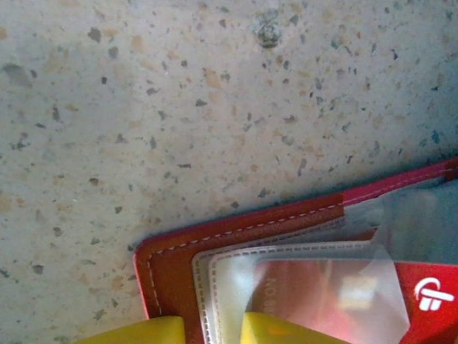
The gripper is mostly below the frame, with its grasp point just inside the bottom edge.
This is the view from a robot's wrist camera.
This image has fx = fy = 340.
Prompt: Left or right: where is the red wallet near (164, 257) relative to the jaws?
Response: left

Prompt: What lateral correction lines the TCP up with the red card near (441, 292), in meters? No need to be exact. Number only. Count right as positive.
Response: 0.07

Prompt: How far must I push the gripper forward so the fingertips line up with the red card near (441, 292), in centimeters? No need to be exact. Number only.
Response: 1

